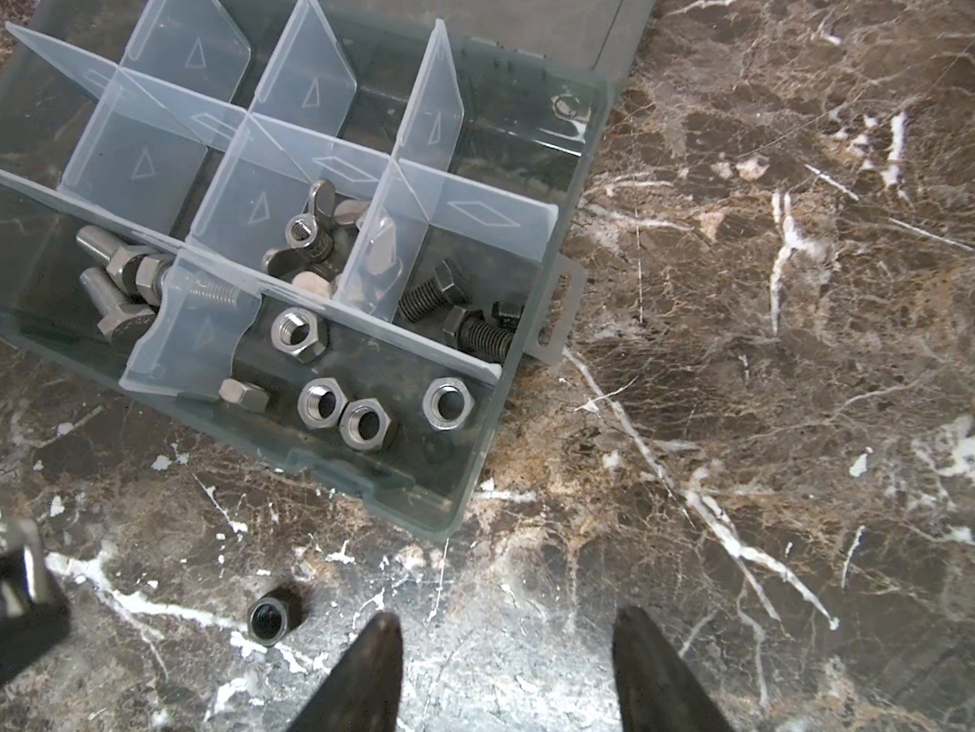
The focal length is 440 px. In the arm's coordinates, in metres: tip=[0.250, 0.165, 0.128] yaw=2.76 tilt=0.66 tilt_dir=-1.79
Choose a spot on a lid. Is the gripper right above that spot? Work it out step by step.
Lid: pixel (585, 32)
Spot straight below the gripper: (536, 542)
Gap right in the picture: about 0.033 m
Gap up in the picture: about 0.261 m
Picture right, in the arm's axes = (cos(yaw), sin(yaw)) = (cos(2.76), sin(2.76)) = (-0.928, 0.372)
Picture up, in the arm's axes = (-sin(yaw), cos(yaw)) = (-0.372, -0.928)
Move = gap right * picture right + gap up * picture up = 0.033 * (-0.928, 0.372) + 0.261 * (-0.372, -0.928) = (-0.128, -0.230) m
Target = tip + move = (0.250, 0.165) + (-0.128, -0.230) = (0.122, -0.065) m
Length of the move = sqrt((-0.128)^2 + (-0.230)^2) = 0.263 m
Lined up (within 0.02 m)? 0.263 >= 0.02, so no
